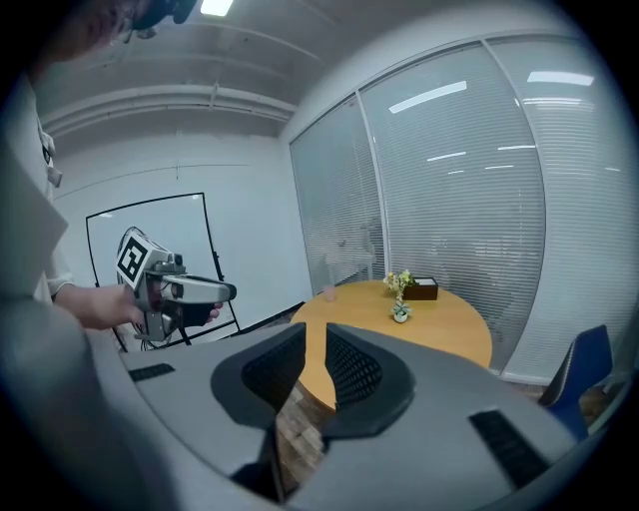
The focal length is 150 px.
What's the range from the camera to the spot at pixel (286, 223)?
=> 2.13 m
How far from the camera would you say the spot at pixel (220, 134) is?
=> 1.48 m
What distance is the spot at pixel (316, 288) from the camera at?
=> 2.15 m
0.9 m — is the spot at pixel (265, 221) closer than that to the camera? (yes/no)
=> no
For this photo, is the spot at pixel (290, 244) or the spot at pixel (369, 248) closer to the camera?
=> the spot at pixel (369, 248)
